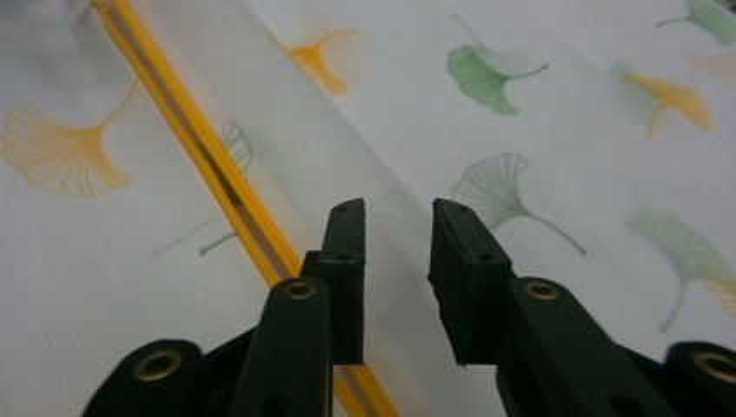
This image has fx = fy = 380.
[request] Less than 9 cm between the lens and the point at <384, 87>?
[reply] Nope.
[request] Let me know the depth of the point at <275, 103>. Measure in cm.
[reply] About 17 cm.
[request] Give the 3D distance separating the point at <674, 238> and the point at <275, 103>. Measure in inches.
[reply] About 8 in.
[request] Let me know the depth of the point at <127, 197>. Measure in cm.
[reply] About 14 cm.
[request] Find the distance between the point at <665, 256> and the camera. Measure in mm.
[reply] About 168 mm.
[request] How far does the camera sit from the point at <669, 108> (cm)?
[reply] About 22 cm.
